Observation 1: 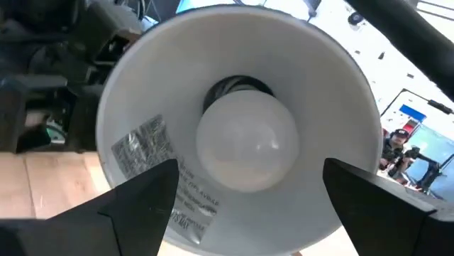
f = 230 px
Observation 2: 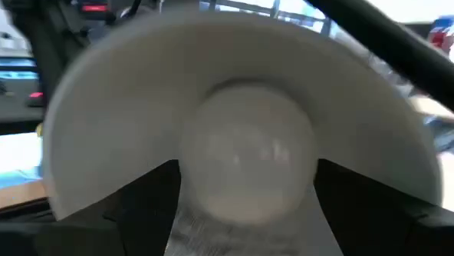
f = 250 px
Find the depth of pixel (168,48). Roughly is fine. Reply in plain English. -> Estimated at 9 centimeters.
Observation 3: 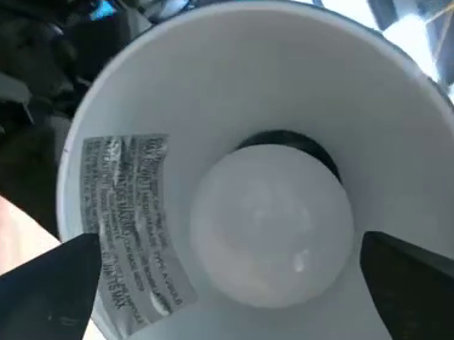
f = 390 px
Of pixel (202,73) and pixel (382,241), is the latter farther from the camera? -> no
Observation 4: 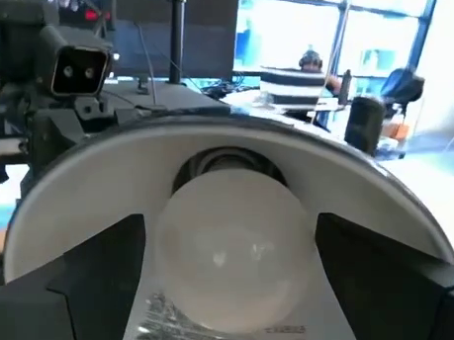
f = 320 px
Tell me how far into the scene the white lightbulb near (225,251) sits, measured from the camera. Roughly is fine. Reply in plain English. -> Looks like 12 centimeters.
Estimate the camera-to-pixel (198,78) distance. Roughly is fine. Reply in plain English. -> 292 centimeters or so.
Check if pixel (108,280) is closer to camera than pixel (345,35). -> yes
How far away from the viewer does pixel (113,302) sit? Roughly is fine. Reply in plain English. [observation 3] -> Approximately 12 centimeters.
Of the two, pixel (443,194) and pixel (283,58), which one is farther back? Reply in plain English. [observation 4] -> Looks like pixel (283,58).
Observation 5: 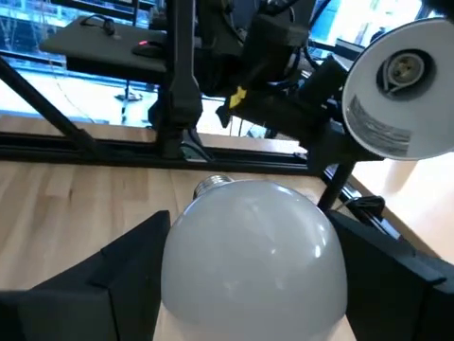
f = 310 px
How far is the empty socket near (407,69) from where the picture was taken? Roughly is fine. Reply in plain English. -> The depth is 31 centimeters.
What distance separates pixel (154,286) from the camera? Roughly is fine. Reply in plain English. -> Approximately 9 centimeters.
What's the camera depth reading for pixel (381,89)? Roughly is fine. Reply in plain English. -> Pixel (381,89) sits about 32 centimeters away.
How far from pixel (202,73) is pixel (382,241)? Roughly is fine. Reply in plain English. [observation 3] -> approx 7 centimeters
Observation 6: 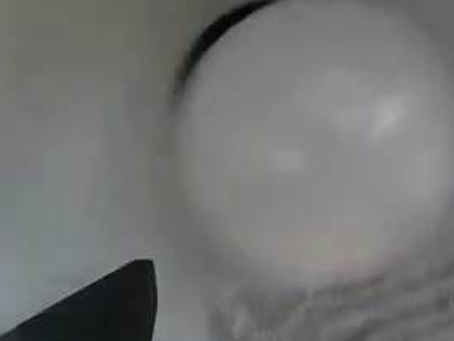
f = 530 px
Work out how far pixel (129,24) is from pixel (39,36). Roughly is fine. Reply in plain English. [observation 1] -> ~9 centimeters
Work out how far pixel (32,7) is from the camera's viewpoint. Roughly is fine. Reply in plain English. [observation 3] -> About 23 centimeters from the camera.
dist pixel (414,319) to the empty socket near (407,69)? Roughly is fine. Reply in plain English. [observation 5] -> 32 centimeters or so.
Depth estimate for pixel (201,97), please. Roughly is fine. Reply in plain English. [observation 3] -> I'd say 14 centimeters.
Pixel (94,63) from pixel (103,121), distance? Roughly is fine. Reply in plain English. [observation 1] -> It comes to 13 centimeters.
